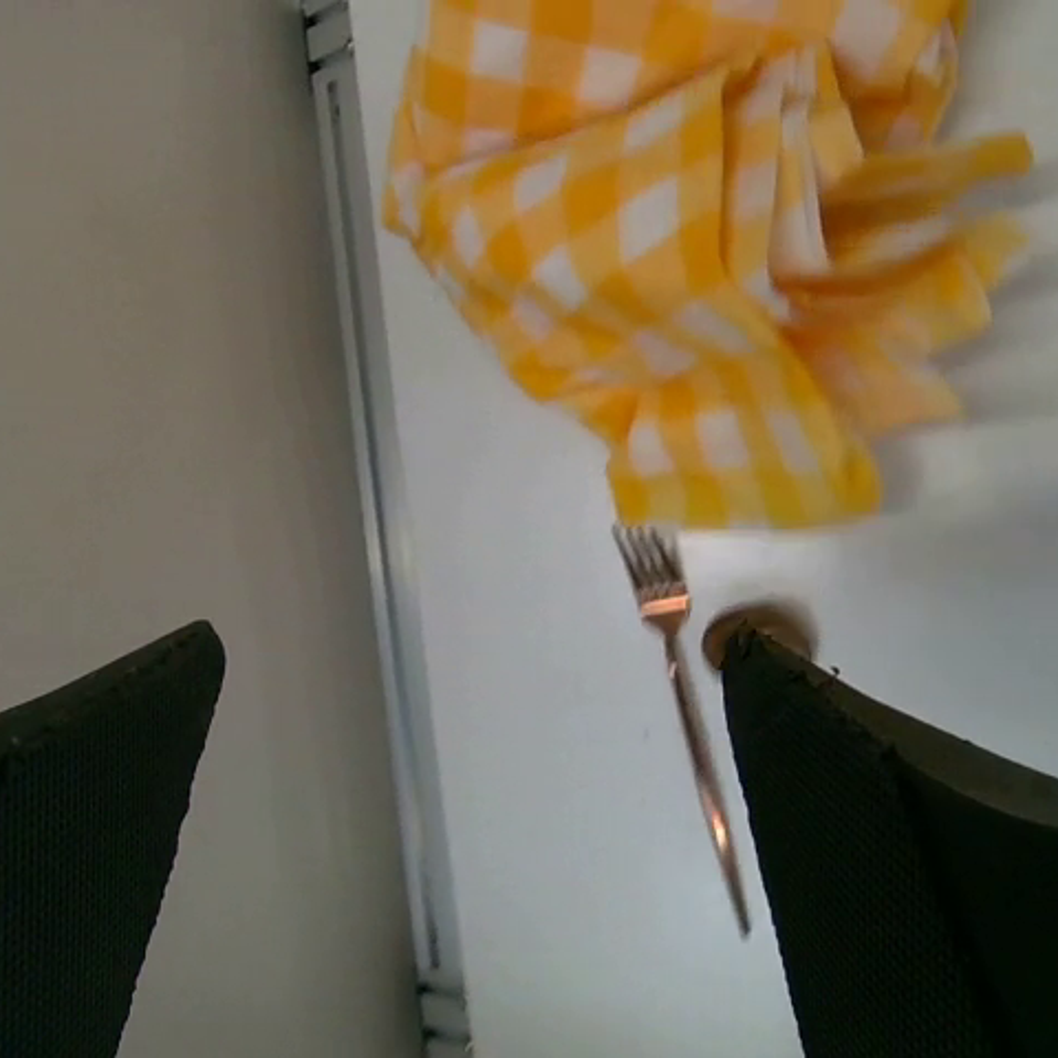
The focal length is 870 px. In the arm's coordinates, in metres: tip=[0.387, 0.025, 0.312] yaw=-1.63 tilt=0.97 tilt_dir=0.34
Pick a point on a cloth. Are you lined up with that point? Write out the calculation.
Cloth: pixel (684, 203)
Spot straight below the gripper: (801, 561)
Gap right in the image ≈ -0.009 m
Gap up in the image ≈ 0.122 m
Image right, in the arm's axes = (cos(yaw), sin(yaw)) = (cos(-1.63), sin(-1.63)) = (-0.059, -0.998)
Image up, in the arm's axes = (-sin(yaw), cos(yaw)) = (0.998, -0.059)
Move = gap right · image right + gap up · image up = -0.009 · (-0.059, -0.998) + 0.122 · (0.998, -0.059) = (0.122, 0.002) m
Goal = tip + move = (0.387, 0.025) + (0.122, 0.002) = (0.509, 0.027) m
Distance to move = √(0.122² + 0.002²) = 0.122 m
Lined up (within 0.02 m)? 0.122 ≥ 0.02, so no
